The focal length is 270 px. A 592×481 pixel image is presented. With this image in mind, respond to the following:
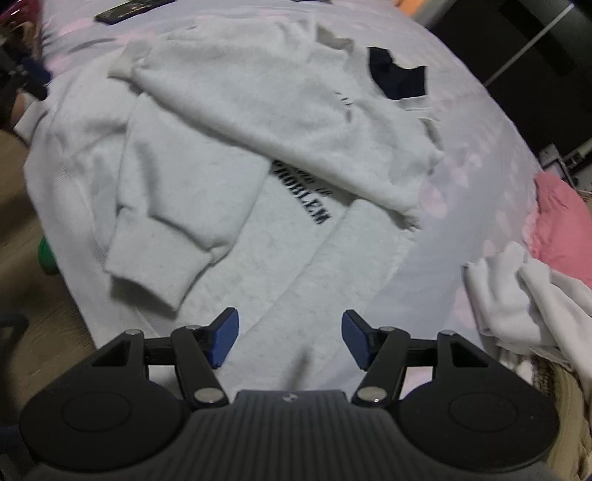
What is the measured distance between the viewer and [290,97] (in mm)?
282

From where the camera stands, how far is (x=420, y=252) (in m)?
0.321

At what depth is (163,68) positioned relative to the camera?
0.234 metres

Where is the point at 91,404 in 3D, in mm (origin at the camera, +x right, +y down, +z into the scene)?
(-46, 36, 42)

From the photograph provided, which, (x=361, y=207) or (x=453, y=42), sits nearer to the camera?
(x=361, y=207)

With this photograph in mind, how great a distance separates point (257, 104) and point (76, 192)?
20.8 centimetres

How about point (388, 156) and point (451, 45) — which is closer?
point (388, 156)

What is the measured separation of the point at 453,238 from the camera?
364 millimetres

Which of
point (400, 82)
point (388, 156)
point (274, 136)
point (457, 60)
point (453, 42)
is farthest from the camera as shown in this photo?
point (453, 42)

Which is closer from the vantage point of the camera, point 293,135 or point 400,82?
point 293,135

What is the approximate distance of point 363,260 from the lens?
252mm

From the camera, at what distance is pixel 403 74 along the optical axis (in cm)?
38.0

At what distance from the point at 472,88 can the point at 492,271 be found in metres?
1.027

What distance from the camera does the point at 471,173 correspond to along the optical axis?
47.8 cm

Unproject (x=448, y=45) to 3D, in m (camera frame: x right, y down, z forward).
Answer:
(1.309, -1.696, 1.519)

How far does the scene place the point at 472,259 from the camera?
0.367m

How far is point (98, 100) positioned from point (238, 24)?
231mm

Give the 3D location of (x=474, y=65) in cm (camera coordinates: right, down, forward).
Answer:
(149.2, -149.1, 146.7)

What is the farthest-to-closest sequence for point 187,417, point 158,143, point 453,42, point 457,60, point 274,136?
point 453,42 > point 457,60 > point 274,136 > point 158,143 > point 187,417

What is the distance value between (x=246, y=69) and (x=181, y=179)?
0.596ft

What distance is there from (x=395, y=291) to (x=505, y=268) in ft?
0.708

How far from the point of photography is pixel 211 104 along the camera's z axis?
24.1cm

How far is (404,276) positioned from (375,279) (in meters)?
0.067
